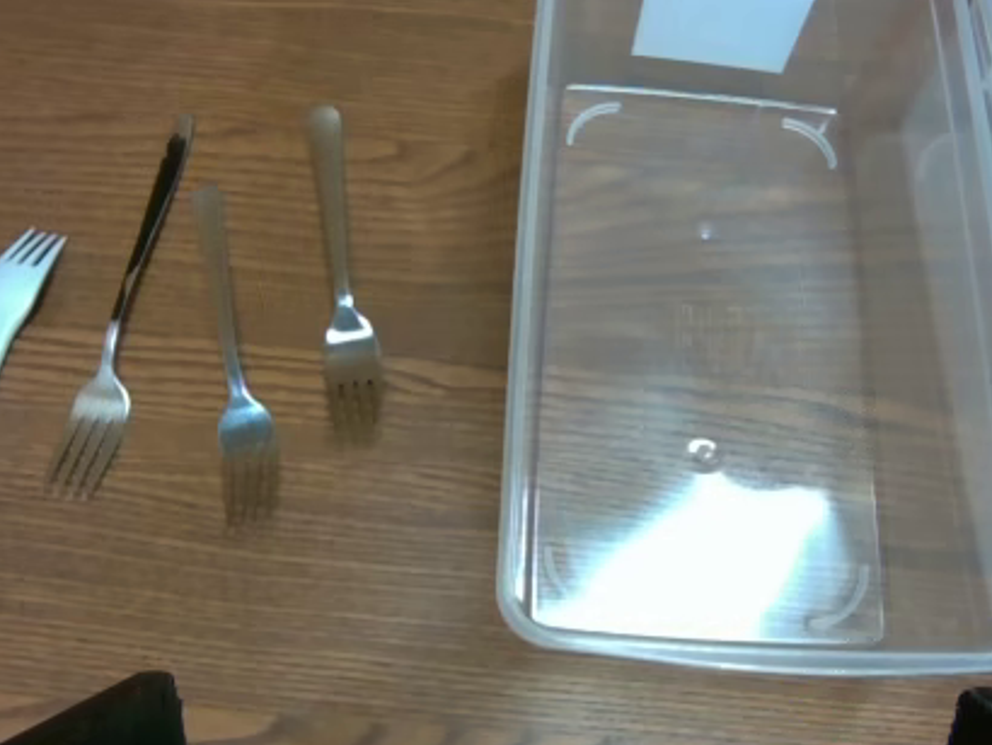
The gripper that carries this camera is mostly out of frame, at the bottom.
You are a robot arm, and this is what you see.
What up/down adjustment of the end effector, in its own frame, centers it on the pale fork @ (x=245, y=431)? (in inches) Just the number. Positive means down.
+3.2
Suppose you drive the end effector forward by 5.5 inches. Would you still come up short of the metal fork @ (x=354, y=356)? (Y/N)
Y
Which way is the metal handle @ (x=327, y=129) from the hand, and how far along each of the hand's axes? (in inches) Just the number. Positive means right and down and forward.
[-4.9, -1.4, +14.3]
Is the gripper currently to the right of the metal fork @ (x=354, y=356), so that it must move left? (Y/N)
Y
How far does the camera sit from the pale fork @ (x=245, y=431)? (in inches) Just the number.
13.8
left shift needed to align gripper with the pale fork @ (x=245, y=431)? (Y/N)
Y
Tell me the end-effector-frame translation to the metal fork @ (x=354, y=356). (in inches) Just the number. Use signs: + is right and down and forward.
[-3.9, +2.1, +10.6]
